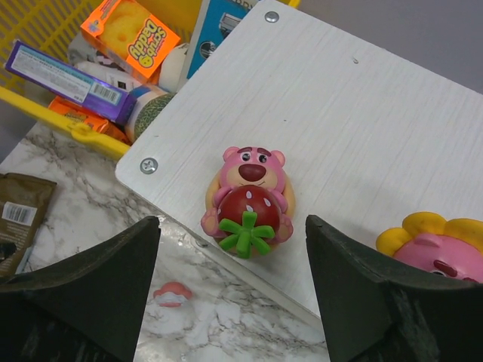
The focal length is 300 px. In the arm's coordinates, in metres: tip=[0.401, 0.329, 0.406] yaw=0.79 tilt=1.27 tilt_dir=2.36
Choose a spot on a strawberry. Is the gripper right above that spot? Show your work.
Strawberry: at (248, 199)
Spot straight below the gripper: (231, 221)
Gap right in the picture ≈ 0.009 m
Gap up in the picture ≈ 0.007 m
Picture right, in the arm's axes = (cos(yaw), sin(yaw)) = (cos(0.79), sin(0.79)) = (0.704, 0.710)
Picture up, in the arm's axes = (-sin(yaw), cos(yaw)) = (-0.710, 0.704)
Move = gap right × picture right + gap up × picture up = 0.009 × (0.704, 0.710) + 0.007 × (-0.710, 0.704) = (0.001, 0.011) m
Target = tip + move = (0.401, 0.329) + (0.001, 0.011) = (0.402, 0.340) m
Distance to move = √(0.001² + 0.011²) = 0.011 m
Lined up (within 0.02 m)? 0.011 < 0.02, so yes
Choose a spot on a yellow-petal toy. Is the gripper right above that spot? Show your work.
Yellow-petal toy: at (434, 244)
Spot straight below the gripper: (231, 221)
Gap right in the picture ≈ 0.090 m
Gap up in the picture ≈ -0.016 m
Picture right, in the arm's axes = (cos(yaw), sin(yaw)) = (cos(0.79), sin(0.79)) = (0.704, 0.710)
Picture up, in the arm's axes = (-sin(yaw), cos(yaw)) = (-0.710, 0.704)
Move = gap right × picture right + gap up × picture up = 0.090 × (0.704, 0.710) + (-0.016) × (-0.710, 0.704) = (0.075, 0.053) m
Target = tip + move = (0.401, 0.329) + (0.075, 0.053) = (0.476, 0.382) m
Distance to move = √(0.075² + 0.053²) = 0.092 m
Lined up (within 0.02 m)? 0.092 ≥ 0.02, so no
